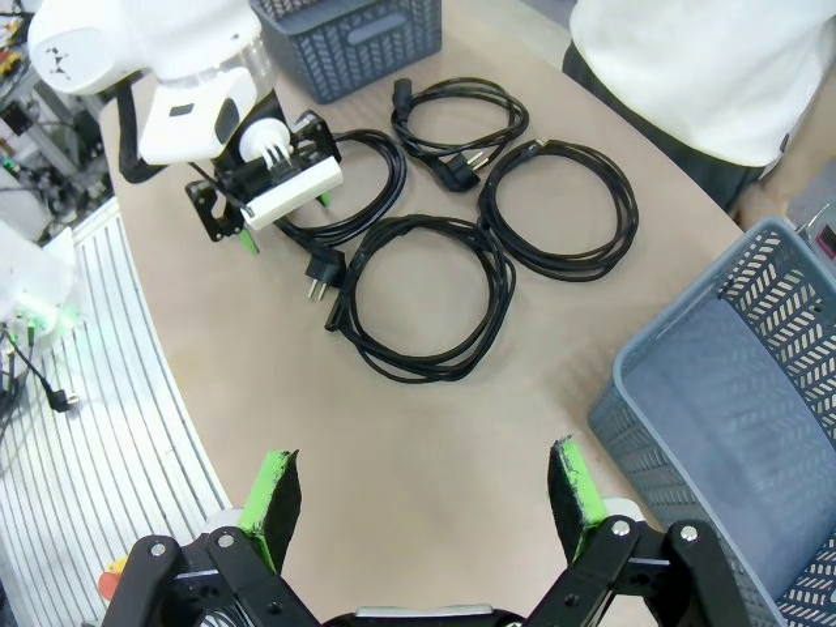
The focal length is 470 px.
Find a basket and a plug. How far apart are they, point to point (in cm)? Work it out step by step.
Basket: pixel (337, 46), depth ≈ 49.5 cm
Plug: pixel (327, 267), depth ≈ 43.3 cm
Gap in the image plane ≈ 28.0 cm
Depth gap = 49.5 - 43.3 = 6.2 cm
Distance = √(gap in the image plane² + depth gap²) = √(28.0² + 6.2²) = 28.7 cm
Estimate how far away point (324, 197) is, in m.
0.48
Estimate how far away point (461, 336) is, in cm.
42.9
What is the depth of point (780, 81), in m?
0.34
